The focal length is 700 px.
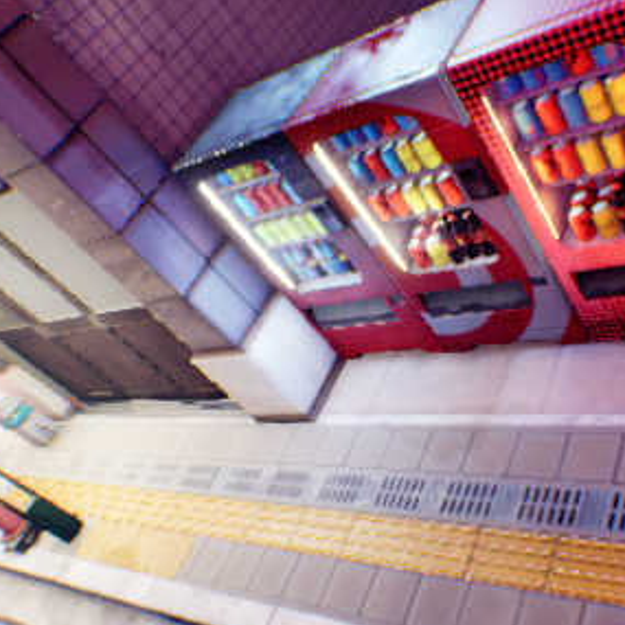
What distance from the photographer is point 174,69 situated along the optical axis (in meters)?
5.37

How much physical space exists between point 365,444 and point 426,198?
1901 mm

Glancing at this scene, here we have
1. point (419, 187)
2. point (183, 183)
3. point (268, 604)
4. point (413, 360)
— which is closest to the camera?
point (419, 187)

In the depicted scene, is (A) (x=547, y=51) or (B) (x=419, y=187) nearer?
(A) (x=547, y=51)

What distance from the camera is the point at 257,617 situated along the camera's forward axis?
4.60m

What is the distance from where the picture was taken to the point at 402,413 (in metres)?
5.11

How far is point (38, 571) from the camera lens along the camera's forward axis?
671 centimetres

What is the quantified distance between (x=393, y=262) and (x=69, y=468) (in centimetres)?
479

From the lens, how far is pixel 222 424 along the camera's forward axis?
6524 mm

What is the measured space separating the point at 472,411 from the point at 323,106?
2178mm

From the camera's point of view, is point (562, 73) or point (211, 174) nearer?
point (562, 73)

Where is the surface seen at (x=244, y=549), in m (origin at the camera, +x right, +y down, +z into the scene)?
(-0.46, 1.74, 5.15)

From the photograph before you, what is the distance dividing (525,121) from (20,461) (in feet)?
23.8

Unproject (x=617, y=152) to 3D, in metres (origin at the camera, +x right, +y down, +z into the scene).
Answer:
(1.55, -0.81, 3.40)

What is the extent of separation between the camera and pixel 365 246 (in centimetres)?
469

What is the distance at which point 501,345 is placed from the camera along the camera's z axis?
16.2 feet

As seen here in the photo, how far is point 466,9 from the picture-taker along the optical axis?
3.80 m

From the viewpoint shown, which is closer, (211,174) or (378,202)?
(378,202)

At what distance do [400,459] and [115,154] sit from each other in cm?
274

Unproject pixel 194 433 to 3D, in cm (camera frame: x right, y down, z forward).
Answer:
(-105, 114, 672)

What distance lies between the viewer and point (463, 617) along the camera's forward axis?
3642 mm

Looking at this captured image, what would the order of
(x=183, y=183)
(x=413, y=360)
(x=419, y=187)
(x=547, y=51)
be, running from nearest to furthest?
(x=547, y=51) → (x=419, y=187) → (x=183, y=183) → (x=413, y=360)

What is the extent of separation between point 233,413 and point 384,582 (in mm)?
2681
